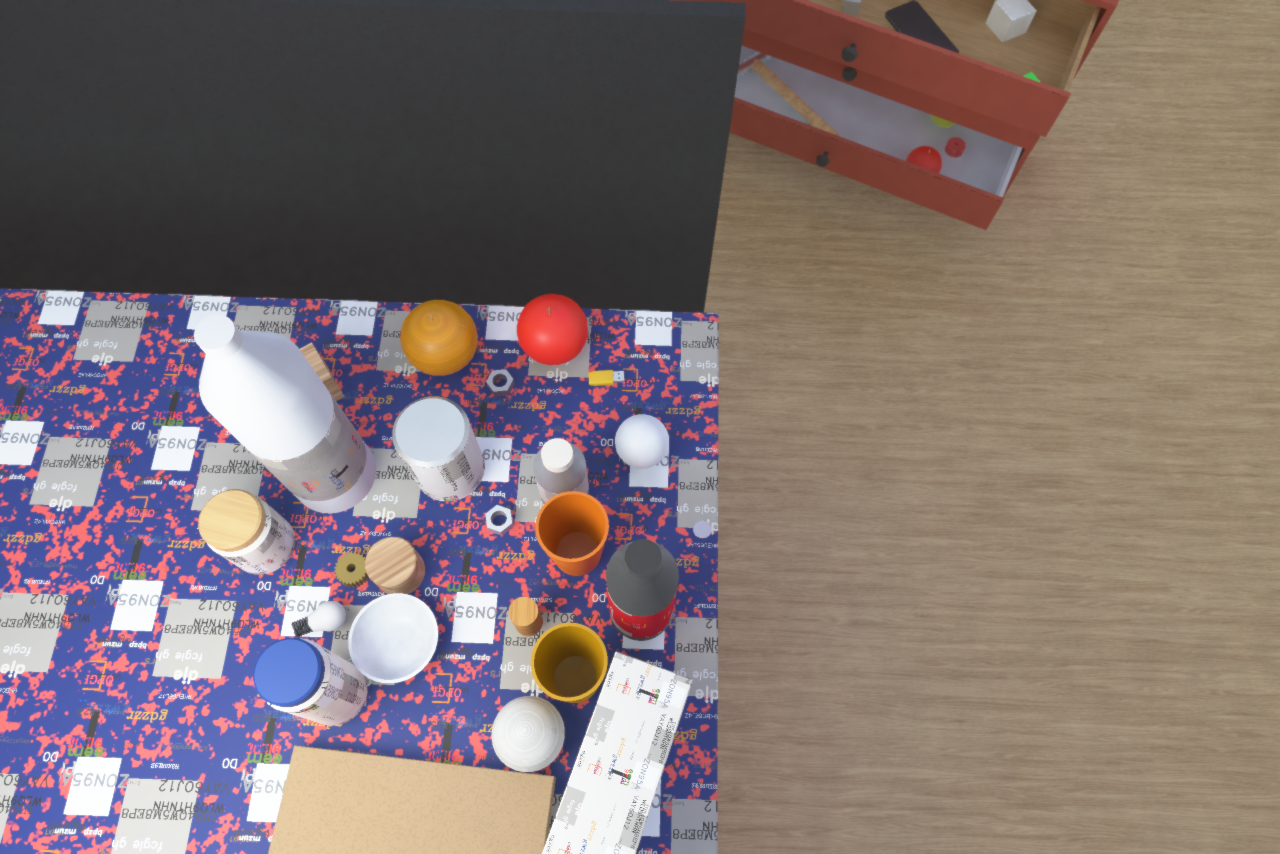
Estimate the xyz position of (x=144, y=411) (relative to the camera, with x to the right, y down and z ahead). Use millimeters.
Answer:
(-540, -17, 1021)

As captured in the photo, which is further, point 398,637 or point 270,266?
point 270,266

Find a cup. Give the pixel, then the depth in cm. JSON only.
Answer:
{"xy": [572, 531], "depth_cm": 96.5}

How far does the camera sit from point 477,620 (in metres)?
0.935

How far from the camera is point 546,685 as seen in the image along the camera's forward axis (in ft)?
2.767

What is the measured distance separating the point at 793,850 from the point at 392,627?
0.978 meters

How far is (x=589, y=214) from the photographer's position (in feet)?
4.269

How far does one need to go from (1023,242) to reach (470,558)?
62.95 inches

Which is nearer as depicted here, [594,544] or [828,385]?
[594,544]

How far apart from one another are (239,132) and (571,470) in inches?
25.72

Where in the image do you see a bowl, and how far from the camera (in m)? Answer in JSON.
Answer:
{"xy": [393, 638], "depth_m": 0.924}

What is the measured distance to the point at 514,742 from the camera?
830 millimetres

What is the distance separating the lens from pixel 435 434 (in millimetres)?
894

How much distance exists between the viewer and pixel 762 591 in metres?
1.758

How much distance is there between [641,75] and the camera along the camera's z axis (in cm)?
105.6

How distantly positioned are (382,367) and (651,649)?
43.0 cm

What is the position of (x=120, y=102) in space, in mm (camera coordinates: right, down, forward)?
(-624, -390, 1126)

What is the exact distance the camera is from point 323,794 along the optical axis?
2.781 ft

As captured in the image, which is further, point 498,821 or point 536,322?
point 536,322
